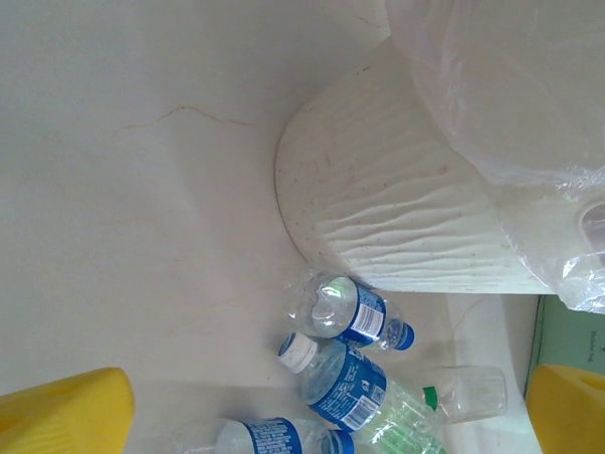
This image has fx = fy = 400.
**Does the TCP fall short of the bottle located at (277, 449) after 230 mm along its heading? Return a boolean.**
False

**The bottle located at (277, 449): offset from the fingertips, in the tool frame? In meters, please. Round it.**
It's 0.03 m left, 0.18 m down and 0.12 m forward in the gripper's frame.

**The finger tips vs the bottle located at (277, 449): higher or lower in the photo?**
The finger tips are higher in the photo.

